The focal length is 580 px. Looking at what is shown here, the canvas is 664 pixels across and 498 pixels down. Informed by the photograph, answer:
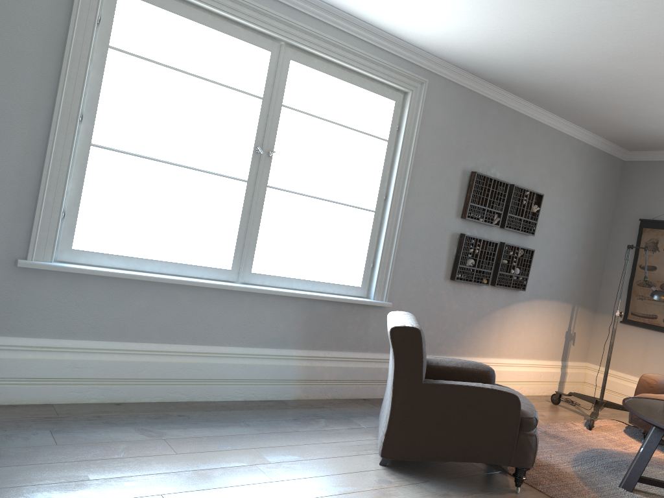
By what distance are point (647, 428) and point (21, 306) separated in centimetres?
460

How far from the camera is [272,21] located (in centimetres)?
372

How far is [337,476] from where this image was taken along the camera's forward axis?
9.58 ft

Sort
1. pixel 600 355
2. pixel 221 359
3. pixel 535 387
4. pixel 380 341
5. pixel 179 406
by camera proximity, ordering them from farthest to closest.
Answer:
pixel 600 355
pixel 535 387
pixel 380 341
pixel 221 359
pixel 179 406

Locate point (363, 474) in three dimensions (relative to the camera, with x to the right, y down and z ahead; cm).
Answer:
(16, 120, 300)

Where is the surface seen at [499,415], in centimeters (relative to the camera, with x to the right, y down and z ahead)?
(90, 91, 308)

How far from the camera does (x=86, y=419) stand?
306 cm

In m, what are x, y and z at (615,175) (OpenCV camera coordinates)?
(3.14, -0.77, 6.36)

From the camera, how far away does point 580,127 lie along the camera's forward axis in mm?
5718

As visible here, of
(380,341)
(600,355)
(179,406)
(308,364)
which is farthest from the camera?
(600,355)

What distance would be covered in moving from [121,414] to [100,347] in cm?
40

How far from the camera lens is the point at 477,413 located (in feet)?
10.1

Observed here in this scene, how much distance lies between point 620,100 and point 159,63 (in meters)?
3.65

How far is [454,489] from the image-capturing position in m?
3.03

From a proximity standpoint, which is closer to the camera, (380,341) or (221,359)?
(221,359)

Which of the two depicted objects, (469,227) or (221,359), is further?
(469,227)

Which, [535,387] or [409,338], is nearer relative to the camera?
[409,338]

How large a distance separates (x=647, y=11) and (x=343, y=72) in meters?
1.93

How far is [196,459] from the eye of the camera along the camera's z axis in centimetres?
281

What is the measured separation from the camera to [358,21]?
406cm

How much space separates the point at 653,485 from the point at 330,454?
2000 mm

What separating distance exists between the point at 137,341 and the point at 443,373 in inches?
76.0

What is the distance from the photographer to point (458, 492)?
9.84 feet
